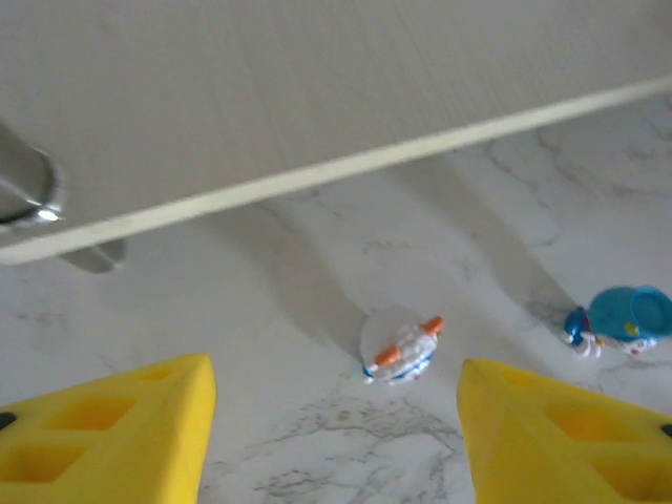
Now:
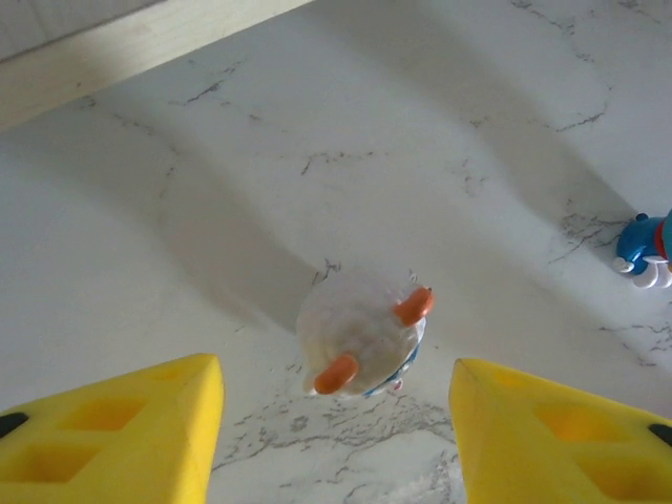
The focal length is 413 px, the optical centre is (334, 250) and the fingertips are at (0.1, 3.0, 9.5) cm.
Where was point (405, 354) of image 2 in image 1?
[426, 352]
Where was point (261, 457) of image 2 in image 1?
[315, 435]
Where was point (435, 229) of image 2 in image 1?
[444, 297]
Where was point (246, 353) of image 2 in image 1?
[314, 361]
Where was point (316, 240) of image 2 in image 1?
[368, 295]
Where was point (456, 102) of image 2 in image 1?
[462, 221]
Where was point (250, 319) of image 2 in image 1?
[320, 340]
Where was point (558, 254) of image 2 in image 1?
[524, 326]
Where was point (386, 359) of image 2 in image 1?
[416, 353]
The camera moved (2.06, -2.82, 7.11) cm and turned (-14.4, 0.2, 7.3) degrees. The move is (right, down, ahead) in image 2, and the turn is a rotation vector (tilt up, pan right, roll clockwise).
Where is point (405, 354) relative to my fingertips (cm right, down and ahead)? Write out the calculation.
Match in image 1: (426, 352)
Lens distortion: small
Corrected for the turn = (426, 352) rotated by (14.4, -0.2, -7.3) degrees = (428, 234)
Shift in y = 234 − 354 = -120 px
Pixels from centre = 234 − 250 = -16 px
Depth = (focal length × move down − pixels from centre × move ahead) ÷ shift = (413 × (-2.82) − (-16) × 7.11) ÷ (-120) = (-1164.66 − (-113.76)) ÷ (-120) = -1050.9 ÷ (-120) = 8.8 cm
Right of the camera = (x − centre x) × depth ÷ focal length = (405 − 334) × 8.8 ÷ 413 = 1.5 cm
Down from the camera = (y − centre y) × depth ÷ focal length = (354 − 250) × 8.8 ÷ 413 = 2.2 cm
From the fingertips = (right, down, depth) − fingertips = (1.5, 2.2, 8.8) − (0.1, 3.0, 9.5) = (1.4, -0.8, -0.7) cm
Would the fingertips close on that exact spot? maybe
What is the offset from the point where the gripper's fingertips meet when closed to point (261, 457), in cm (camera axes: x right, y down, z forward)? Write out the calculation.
Match in image 1: (315, 435)
Lens distortion: small
Corrected for the turn = (315, 435) rotated by (14.4, -0.2, -7.3) degrees = (331, 322)
Shift in y = 322 − 457 = -135 px
Pixels from centre = 322 − 250 = 72 px
Depth = (focal length × move down − pixels from centre × move ahead) ÷ shift = (413 × (-2.82) − 72 × 7.11) ÷ (-135) = (-1164.66 − 511.92) ÷ (-135) = -1676.58 ÷ (-135) = 12.4 cm
Right of the camera = (x − centre x) × depth ÷ focal length = (261 − 334) × 12.4 ÷ 413 = -2.2 cm
Down from the camera = (y − centre y) × depth ÷ focal length = (457 − 250) × 12.4 ÷ 413 = 6.2 cm
From the fingertips = (right, down, depth) − fingertips = (-2.2, 6.2, 12.4) − (0.1, 3.0, 9.5) = (-2.3, 3.2, 2.9) cm
Would the fingertips close on that exact spot? no
